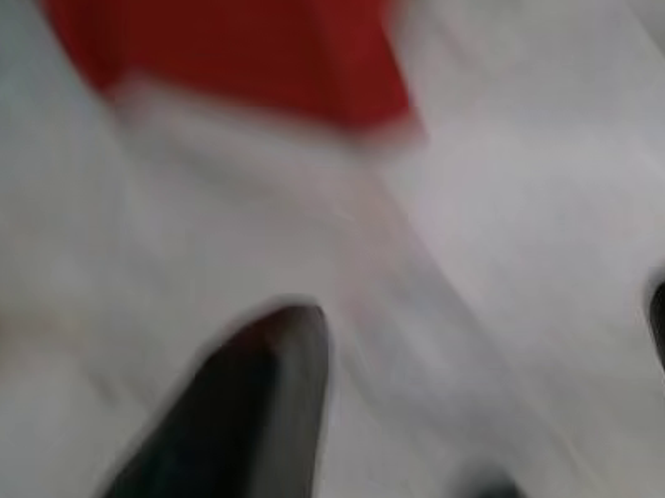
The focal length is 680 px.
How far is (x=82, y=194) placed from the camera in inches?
32.65

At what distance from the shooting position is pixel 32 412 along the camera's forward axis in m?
0.81

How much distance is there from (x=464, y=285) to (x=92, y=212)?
450mm

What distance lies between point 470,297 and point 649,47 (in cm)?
30.2

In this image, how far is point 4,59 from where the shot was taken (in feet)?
2.86

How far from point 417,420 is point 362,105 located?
1.010 ft

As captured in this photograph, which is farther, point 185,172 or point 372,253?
point 185,172

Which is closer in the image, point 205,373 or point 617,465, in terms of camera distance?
point 205,373

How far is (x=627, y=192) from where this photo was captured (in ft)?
2.03

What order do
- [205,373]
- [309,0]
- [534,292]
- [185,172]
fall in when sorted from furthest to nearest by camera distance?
[185,172] > [534,292] > [309,0] > [205,373]

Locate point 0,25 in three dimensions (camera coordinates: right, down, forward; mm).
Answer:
(-401, -270, 878)

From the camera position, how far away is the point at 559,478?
0.60m

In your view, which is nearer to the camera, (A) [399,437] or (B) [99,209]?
(A) [399,437]

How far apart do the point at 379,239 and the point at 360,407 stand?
0.17m

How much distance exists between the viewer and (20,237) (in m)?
0.84

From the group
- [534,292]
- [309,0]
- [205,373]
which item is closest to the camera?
[205,373]

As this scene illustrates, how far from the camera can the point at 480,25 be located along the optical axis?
69.4 cm

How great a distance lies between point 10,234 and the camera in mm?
847

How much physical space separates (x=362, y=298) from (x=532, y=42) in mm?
313

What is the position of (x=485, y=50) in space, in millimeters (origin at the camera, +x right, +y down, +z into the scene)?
(157, -203, 686)

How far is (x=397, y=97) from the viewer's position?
2.224ft

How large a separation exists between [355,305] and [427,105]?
218mm

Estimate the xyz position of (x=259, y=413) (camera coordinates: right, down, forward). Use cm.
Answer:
(-0.7, 1.6, 6.6)
